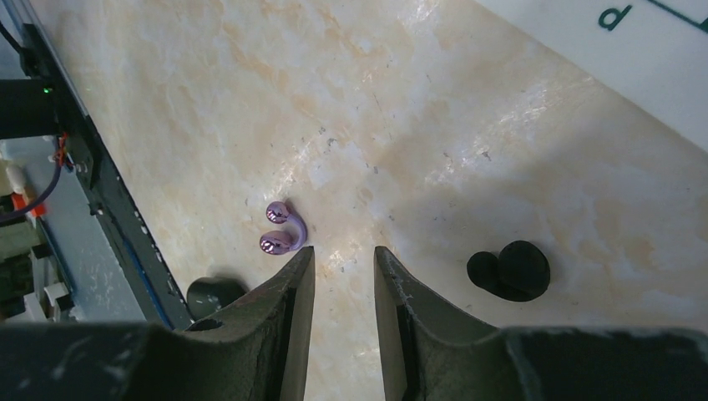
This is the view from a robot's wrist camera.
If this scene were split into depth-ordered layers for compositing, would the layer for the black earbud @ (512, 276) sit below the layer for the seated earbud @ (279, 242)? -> no
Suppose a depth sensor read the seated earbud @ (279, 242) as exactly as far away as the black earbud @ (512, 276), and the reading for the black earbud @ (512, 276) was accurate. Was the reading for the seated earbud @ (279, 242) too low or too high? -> too low
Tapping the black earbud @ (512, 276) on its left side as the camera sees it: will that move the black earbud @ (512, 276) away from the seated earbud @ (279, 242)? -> yes
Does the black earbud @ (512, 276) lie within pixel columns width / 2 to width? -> yes
